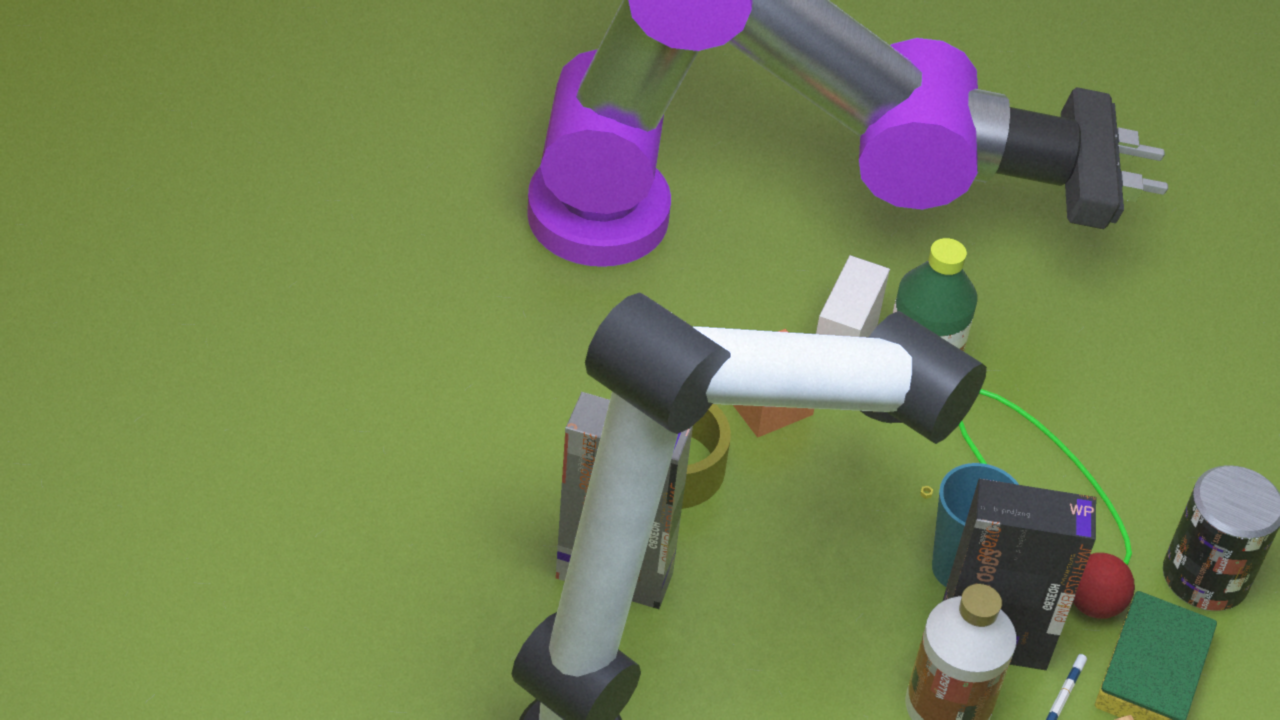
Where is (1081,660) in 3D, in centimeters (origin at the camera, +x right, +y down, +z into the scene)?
(35.9, 24.4, 176.0)

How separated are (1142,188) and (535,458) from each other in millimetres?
587

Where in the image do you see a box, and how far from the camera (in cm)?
(1026, 559), 165.6 cm

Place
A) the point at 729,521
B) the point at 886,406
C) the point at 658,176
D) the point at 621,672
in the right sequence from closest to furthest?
the point at 886,406 < the point at 621,672 < the point at 729,521 < the point at 658,176

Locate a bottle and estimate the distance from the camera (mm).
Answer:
(962,658), 1634 mm

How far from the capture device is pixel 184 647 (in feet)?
5.641

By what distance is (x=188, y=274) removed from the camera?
1.985 meters

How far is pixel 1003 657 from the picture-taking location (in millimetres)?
1640

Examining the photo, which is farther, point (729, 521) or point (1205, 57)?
point (1205, 57)

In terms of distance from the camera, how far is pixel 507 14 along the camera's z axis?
225.9cm

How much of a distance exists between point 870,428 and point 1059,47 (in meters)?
0.585

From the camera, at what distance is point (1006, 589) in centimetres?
168.7

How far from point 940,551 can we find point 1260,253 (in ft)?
1.776

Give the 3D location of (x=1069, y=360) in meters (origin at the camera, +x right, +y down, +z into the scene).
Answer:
(0.394, 0.000, 1.988)

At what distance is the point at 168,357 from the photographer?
191.8cm

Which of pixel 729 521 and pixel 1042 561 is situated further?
pixel 729 521

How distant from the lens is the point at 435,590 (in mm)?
1772

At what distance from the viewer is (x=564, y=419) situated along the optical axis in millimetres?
1901

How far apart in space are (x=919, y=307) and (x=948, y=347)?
1.242ft
